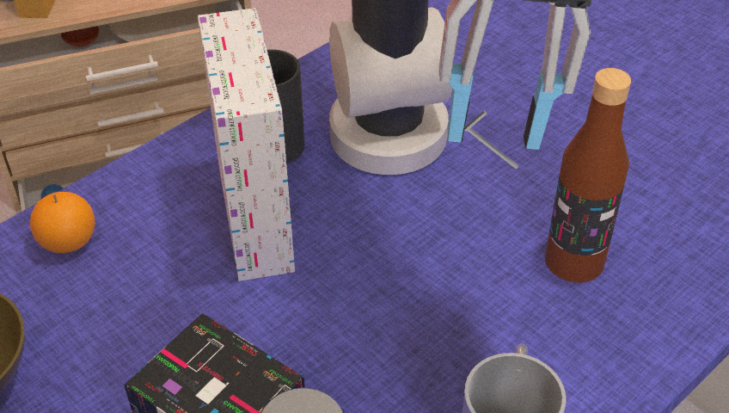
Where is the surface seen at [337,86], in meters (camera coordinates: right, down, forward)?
(-0.030, -0.131, 1.112)

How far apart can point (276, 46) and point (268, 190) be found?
188.0 cm

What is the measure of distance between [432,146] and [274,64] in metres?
0.195

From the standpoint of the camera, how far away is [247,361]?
2.744 feet

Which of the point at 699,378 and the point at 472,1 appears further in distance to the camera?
the point at 699,378

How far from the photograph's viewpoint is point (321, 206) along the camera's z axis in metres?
1.086

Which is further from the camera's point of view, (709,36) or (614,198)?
(709,36)

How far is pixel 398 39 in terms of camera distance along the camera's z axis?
1023mm

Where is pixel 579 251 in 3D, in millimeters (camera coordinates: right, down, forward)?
(207, 43, 977)

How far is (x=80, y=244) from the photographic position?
1021mm

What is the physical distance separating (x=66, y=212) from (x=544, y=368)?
19.49 inches

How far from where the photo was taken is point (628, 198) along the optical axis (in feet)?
3.582

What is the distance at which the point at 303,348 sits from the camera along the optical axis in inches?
37.50

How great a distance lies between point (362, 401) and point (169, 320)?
0.207 metres

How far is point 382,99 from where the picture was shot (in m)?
1.056

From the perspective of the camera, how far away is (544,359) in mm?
943

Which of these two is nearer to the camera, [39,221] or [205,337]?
[205,337]
